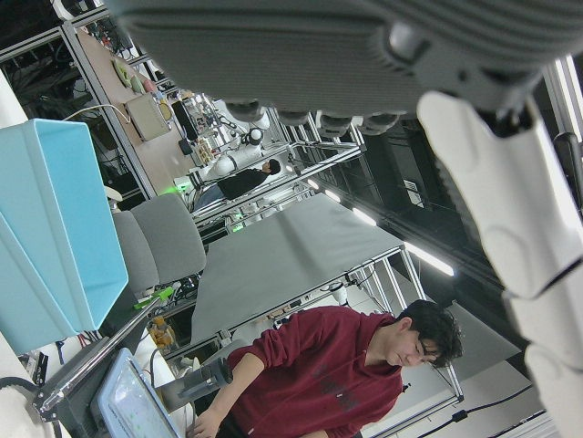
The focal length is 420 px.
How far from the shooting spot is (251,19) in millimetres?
78

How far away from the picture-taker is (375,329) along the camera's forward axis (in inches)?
61.68

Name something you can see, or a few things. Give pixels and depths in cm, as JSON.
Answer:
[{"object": "red hoodie", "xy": [318, 374], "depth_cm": 152.4}]

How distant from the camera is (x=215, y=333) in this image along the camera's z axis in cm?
243.5

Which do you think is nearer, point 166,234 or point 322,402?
point 322,402

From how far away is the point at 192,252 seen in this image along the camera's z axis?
211.8 centimetres

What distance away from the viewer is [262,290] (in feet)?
8.98

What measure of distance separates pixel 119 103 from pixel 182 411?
5.692ft

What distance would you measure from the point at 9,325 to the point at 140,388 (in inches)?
14.88

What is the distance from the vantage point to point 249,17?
0.256ft

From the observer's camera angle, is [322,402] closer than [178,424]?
No

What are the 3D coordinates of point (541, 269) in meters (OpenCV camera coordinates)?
(0.074, 0.015, 0.125)

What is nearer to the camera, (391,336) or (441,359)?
(441,359)

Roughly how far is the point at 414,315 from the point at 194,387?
78.4 centimetres

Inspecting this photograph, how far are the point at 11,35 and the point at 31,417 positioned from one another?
2.26 meters

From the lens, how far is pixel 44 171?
0.58m

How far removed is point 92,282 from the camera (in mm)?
809

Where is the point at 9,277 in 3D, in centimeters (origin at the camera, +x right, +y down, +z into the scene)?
(-40.5, 8.6, 60.0)
